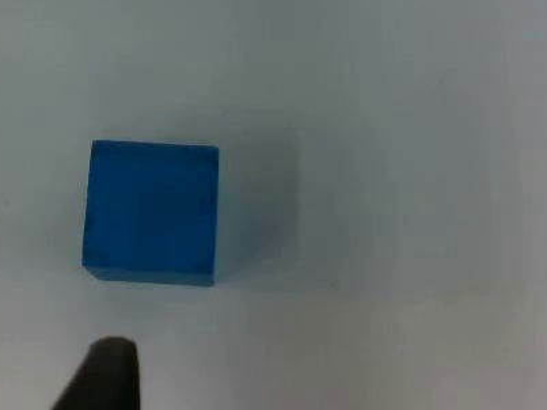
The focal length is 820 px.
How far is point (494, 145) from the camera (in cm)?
36.4
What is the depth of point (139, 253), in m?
0.309
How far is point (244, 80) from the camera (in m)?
0.379
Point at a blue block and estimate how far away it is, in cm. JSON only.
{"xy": [152, 193], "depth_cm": 31.4}
